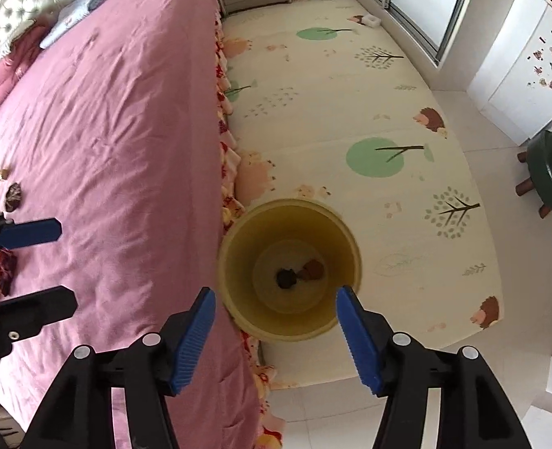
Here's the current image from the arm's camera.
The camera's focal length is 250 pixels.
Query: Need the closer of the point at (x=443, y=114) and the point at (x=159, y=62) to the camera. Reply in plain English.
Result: In the depth comparison of the point at (x=443, y=114) and the point at (x=159, y=62), the closer one is the point at (x=159, y=62).
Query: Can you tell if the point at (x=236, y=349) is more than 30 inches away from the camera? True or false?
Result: False
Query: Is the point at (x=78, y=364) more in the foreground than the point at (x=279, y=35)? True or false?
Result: True
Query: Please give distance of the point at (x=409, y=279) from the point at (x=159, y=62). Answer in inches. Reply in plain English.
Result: The actual distance between the point at (x=409, y=279) and the point at (x=159, y=62) is close to 33.4 inches.
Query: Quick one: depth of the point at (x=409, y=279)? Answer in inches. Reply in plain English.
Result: From the viewpoint of this photo, the point at (x=409, y=279) is 26.8 inches away.
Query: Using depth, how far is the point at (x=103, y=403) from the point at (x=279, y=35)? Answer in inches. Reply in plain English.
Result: Measured point to point, the point at (x=103, y=403) and the point at (x=279, y=35) are 54.7 inches apart.
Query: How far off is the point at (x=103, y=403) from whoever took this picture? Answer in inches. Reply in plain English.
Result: The point at (x=103, y=403) appears at a camera distance of 2.0 inches.
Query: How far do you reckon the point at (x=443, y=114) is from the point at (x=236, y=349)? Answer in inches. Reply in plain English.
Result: The distance of the point at (x=443, y=114) from the point at (x=236, y=349) is about 43.1 inches.
